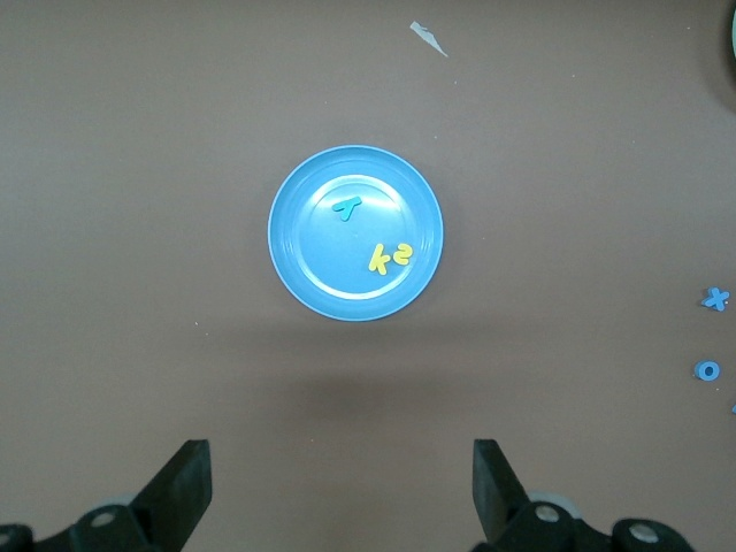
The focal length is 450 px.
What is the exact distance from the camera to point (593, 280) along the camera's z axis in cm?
53.3

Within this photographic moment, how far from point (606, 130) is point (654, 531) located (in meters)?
0.523

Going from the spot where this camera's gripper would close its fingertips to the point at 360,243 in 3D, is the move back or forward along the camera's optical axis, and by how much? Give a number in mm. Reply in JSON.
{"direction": "forward", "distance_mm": 358}

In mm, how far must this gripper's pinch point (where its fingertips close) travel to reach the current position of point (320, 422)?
408

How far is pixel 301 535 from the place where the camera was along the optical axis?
1.868 feet

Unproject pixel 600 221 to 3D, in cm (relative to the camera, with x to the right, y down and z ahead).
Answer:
(27.2, -7.1, 52.5)

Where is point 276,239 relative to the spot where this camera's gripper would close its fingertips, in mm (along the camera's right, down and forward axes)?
(-97, -109, 342)

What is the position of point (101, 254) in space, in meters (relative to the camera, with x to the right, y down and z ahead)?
(-0.323, -0.032, 0.530)

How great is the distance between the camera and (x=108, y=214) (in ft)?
1.721

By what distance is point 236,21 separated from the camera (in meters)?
0.500

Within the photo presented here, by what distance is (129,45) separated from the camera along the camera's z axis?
1.652 ft

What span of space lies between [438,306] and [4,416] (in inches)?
21.95

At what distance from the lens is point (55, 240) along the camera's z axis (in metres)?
0.528

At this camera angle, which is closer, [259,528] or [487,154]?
[487,154]

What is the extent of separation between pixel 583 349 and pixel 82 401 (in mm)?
624

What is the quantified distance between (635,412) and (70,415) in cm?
70.5

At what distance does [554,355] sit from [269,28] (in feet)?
1.674

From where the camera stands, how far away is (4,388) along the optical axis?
548 millimetres

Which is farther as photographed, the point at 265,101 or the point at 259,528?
the point at 259,528

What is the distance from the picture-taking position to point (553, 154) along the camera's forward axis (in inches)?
20.33

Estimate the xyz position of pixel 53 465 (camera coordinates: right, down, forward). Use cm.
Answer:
(-40.3, 23.3, 55.9)

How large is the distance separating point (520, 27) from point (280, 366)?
0.484m

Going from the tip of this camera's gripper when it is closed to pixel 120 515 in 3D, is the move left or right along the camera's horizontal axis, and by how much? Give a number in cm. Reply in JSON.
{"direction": "left", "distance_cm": 4.9}

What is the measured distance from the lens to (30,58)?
19.90 inches
